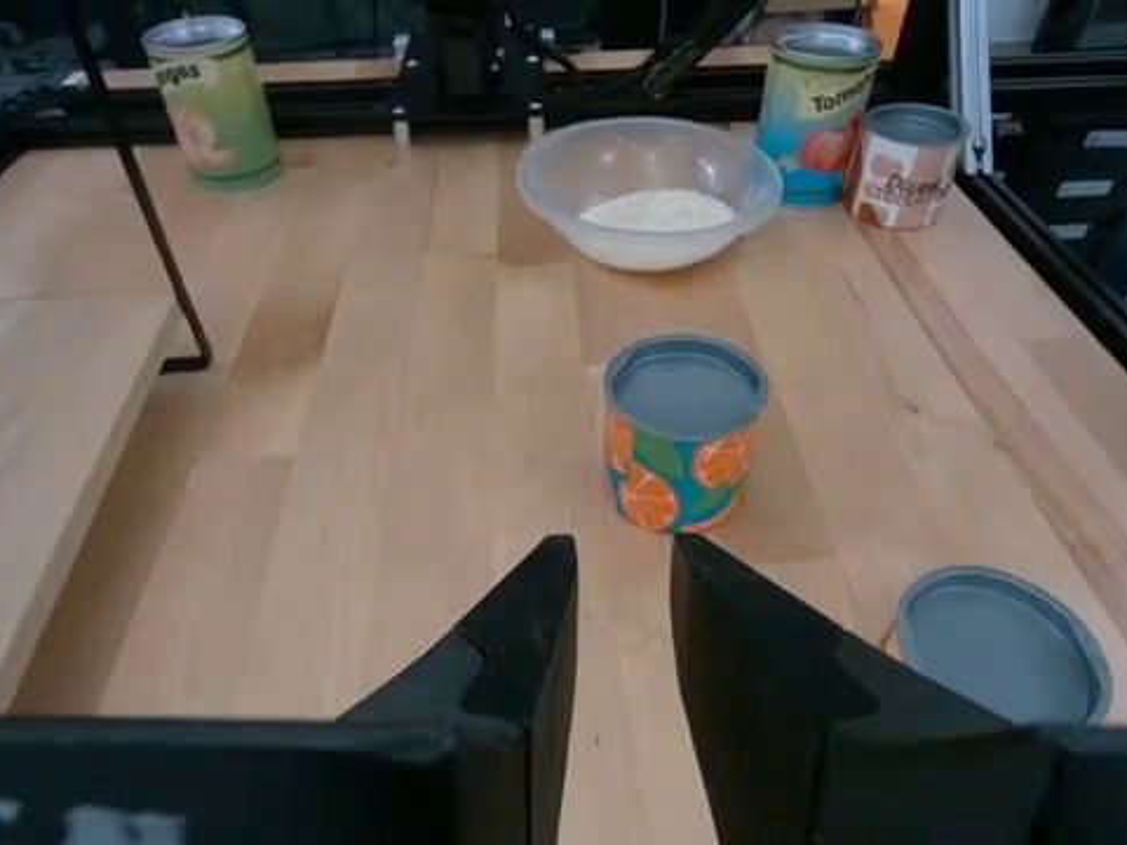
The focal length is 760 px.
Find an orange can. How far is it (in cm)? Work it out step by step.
Location: (684, 433)
Endpoints: (604, 433), (752, 433)
Span in the image = 752 - 604 = 148 px
Actual span ≈ 5.7 cm
Distance from the camera = focal length · actual span / span in the image = 760 · 5.7 / 148 = 29.3 cm
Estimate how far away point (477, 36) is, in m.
0.572
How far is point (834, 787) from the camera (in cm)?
5.7
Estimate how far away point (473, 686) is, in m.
0.063
